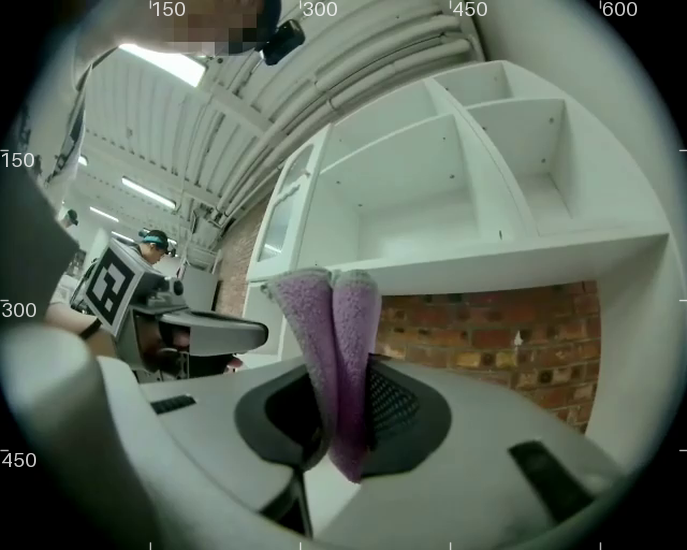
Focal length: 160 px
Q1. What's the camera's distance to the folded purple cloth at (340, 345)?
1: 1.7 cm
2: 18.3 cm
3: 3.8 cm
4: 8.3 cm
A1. 4

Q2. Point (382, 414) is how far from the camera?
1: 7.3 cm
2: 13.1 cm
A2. 1

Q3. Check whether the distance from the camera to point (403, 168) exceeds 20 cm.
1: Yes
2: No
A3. 1

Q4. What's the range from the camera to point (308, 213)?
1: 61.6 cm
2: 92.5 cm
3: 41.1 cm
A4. 3

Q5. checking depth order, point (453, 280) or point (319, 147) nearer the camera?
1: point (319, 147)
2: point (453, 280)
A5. 2

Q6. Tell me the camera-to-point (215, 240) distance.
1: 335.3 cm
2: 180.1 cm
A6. 1

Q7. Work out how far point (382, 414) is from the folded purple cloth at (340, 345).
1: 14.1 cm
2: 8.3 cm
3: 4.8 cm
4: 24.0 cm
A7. 3

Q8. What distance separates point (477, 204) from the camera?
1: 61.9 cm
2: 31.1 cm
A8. 2

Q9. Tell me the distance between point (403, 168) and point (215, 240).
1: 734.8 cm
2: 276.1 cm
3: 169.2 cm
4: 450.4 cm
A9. 4

